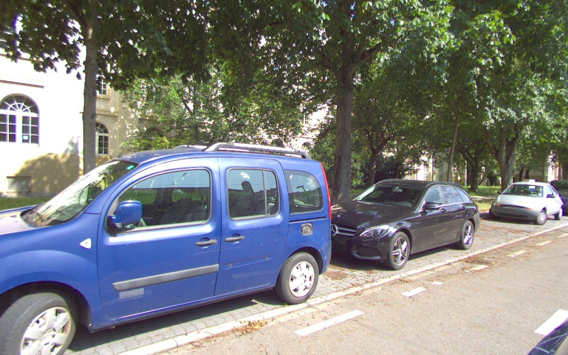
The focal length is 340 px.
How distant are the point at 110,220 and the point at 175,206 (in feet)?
5.78

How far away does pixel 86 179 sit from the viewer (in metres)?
3.81

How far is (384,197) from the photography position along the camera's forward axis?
8.24 meters

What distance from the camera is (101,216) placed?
2.70 metres

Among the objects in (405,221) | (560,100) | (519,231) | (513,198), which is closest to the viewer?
(405,221)

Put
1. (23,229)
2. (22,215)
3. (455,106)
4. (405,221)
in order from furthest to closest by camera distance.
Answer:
(455,106) → (405,221) → (22,215) → (23,229)

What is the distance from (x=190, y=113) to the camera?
22.7 metres

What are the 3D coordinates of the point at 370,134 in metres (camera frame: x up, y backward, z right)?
(2.51, -20.75, 5.19)

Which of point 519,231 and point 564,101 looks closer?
point 519,231

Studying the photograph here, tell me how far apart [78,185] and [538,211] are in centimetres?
1376

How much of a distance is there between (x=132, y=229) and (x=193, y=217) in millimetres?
984

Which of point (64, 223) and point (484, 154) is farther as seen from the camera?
point (484, 154)

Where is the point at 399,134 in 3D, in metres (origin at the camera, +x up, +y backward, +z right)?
(2.55, -21.56, 7.17)

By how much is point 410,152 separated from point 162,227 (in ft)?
93.1

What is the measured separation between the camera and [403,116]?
64.5 ft

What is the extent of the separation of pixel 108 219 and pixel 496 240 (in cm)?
906

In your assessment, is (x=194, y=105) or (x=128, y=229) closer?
(x=128, y=229)

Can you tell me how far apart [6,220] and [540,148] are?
38.1m

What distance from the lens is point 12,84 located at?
15.1m

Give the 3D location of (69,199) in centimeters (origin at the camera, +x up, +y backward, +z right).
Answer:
(-24, -383, -246)

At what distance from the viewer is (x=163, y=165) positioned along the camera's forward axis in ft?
10.4

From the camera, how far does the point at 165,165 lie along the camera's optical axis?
3.17 m

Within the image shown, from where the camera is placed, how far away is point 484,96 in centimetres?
1338
